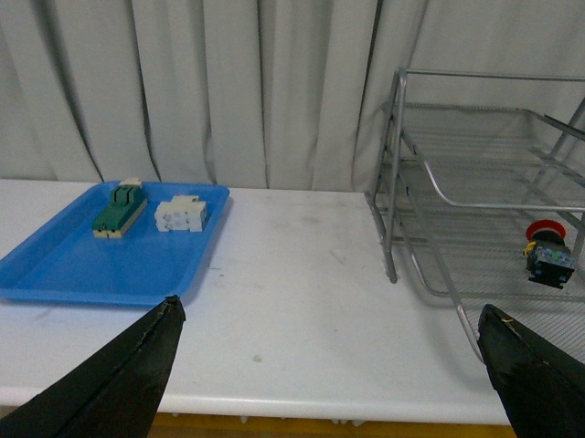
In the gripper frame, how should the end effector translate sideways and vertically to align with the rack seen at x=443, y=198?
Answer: 15.3 cm right / 10.1 cm down
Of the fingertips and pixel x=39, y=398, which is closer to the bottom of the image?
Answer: pixel x=39, y=398
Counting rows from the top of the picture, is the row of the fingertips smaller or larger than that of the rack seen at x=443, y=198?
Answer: larger
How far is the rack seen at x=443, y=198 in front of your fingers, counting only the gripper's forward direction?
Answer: 27.2 cm
